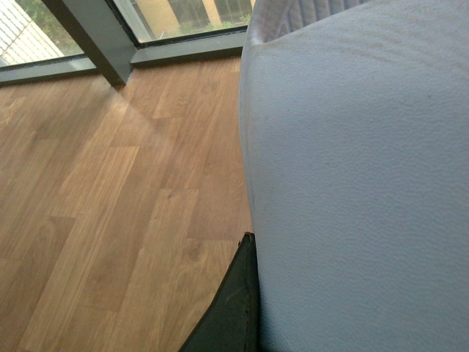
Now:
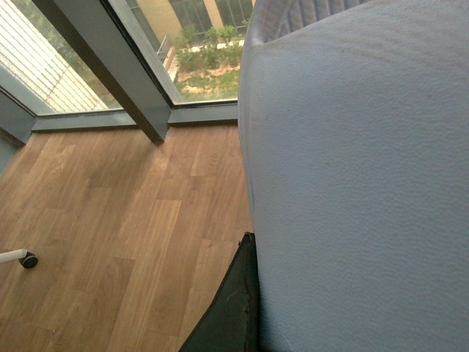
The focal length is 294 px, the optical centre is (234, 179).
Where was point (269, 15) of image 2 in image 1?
moved
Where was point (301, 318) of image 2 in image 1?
on the gripper
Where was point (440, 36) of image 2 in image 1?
moved
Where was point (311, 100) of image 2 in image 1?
moved
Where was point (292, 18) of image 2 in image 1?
moved
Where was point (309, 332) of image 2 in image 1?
on the gripper
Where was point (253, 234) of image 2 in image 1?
on the gripper
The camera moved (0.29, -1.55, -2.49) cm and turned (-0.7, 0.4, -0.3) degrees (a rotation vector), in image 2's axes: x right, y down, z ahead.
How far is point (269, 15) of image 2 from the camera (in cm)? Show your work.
Match in image 1: it moved, so can't triangulate
Depth by eye ≈ 8.9 cm
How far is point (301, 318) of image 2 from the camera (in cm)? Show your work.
Match in image 1: it moves with the camera, so can't triangulate
Depth by eye ≈ 6.4 cm
